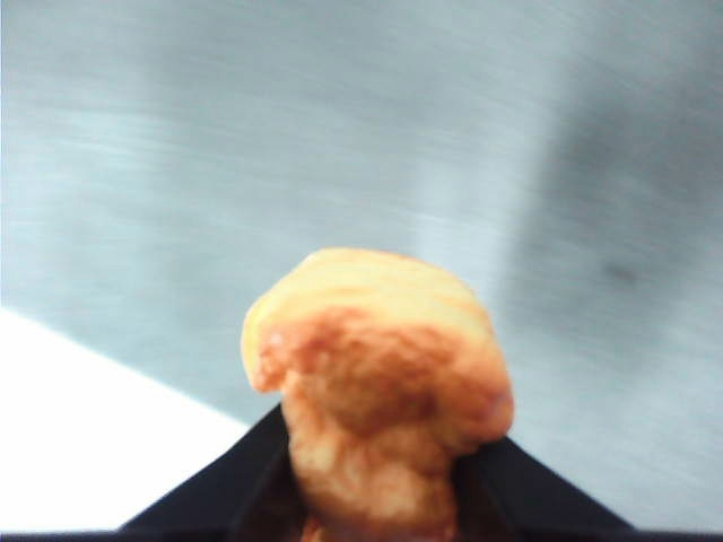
I'm trying to figure out if the spot at pixel (468, 341) or the spot at pixel (543, 145) is closer to the camera. Which? Answer in a sentence. The spot at pixel (468, 341) is the nearer one.
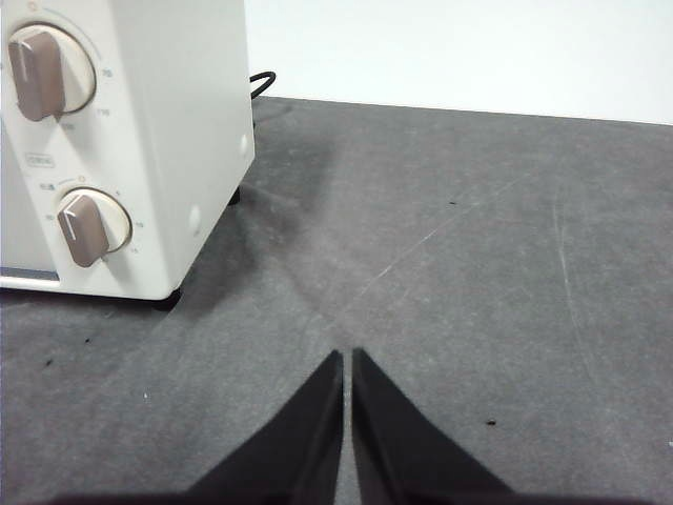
I'm trying to figure out if the spot at pixel (225, 104) or the spot at pixel (179, 451) is closer to the camera. Which? Answer in a sentence. The spot at pixel (179, 451) is the nearer one.
